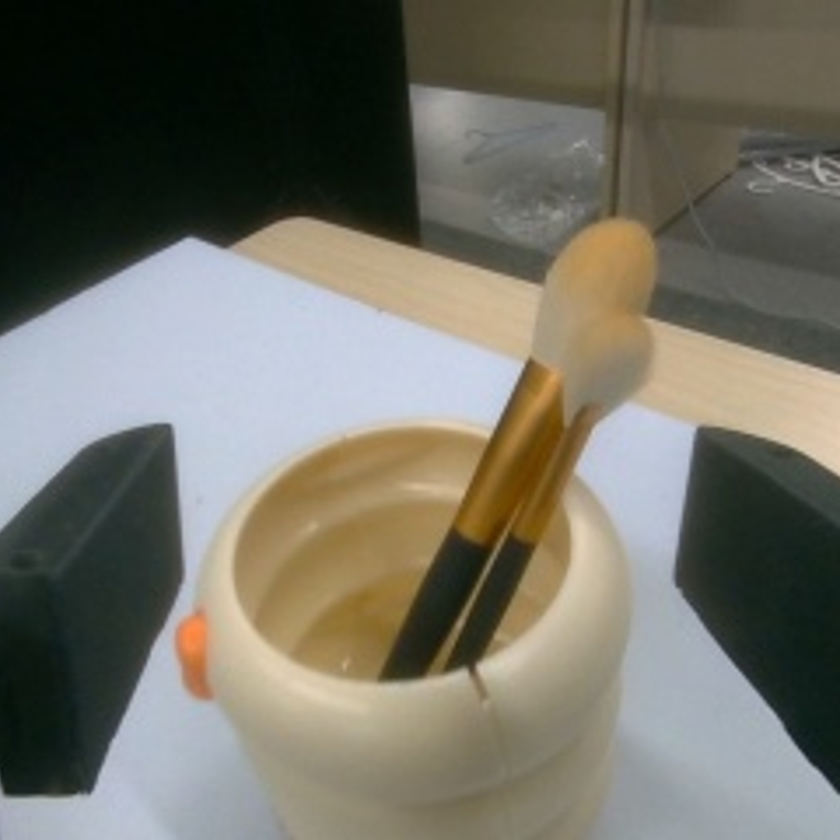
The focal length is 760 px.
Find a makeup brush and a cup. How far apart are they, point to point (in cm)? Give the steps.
Makeup brush: at (600, 278), depth ≈ 16.0 cm
Cup: at (460, 754), depth ≈ 14.7 cm
Gap in the image plane ≈ 10.0 cm
Depth gap = 16.0 - 14.7 = 1.3 cm
Total distance = sqrt(gap in the image plane^2 + depth gap^2) = sqrt(10.0^2 + 1.3^2) = 10.1 cm
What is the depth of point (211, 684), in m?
0.17
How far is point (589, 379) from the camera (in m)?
0.17
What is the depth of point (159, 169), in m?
1.20
